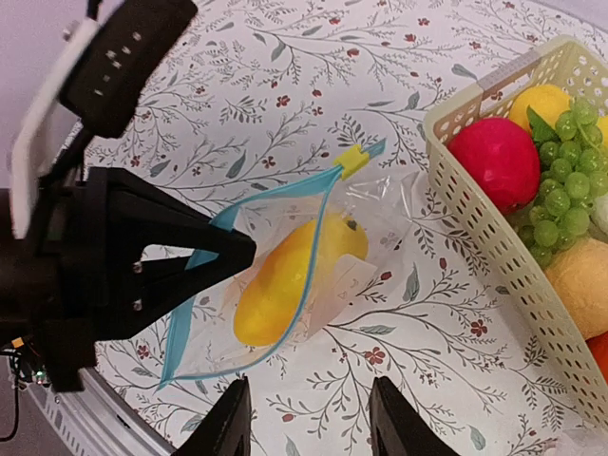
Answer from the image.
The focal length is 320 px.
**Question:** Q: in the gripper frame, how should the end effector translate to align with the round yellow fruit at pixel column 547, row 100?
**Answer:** right 0.203m, up 0.096m

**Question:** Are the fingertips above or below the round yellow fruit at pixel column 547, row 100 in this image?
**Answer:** below

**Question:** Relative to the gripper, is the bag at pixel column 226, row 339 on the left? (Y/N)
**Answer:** Y

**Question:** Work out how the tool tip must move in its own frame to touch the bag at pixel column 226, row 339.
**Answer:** left 0.072m, down 0.124m, forward 0.145m

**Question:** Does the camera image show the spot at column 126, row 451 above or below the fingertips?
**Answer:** below

